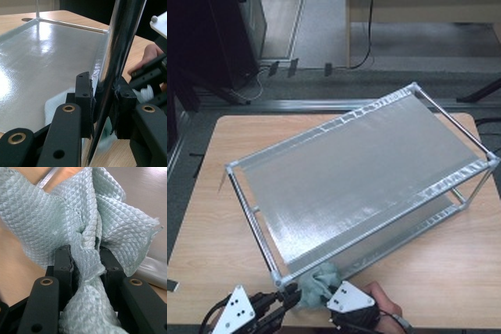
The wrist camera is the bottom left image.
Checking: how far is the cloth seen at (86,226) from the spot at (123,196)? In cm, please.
roughly 3 cm

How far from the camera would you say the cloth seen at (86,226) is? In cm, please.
Depth: 9 cm.

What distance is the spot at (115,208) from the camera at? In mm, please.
Somewhere near 87 mm.

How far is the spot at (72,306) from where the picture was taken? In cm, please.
It's about 6 cm away.

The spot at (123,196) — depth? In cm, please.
Looks like 9 cm.

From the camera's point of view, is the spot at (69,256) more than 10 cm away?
nope

